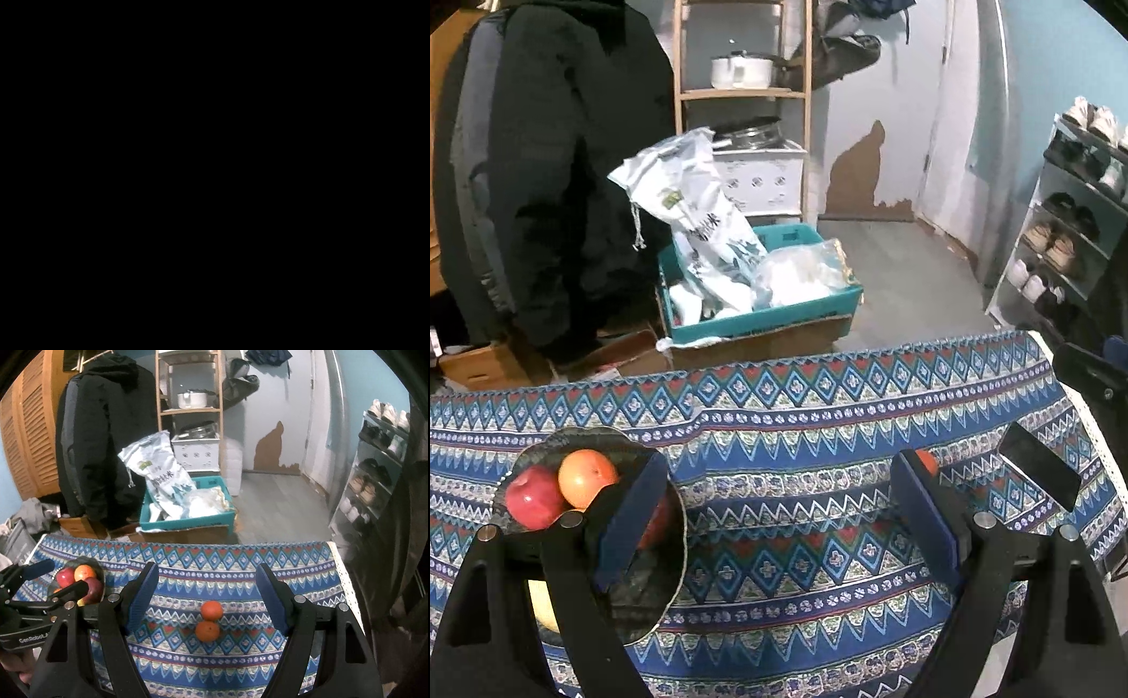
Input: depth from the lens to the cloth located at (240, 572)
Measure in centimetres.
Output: 39.1 centimetres.
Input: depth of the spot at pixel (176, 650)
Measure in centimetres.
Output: 25.5 centimetres.
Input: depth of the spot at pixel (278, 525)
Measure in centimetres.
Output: 105.1 centimetres.
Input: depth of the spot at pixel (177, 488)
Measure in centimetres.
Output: 63.8 centimetres.
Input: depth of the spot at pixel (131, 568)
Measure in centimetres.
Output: 37.7 centimetres.
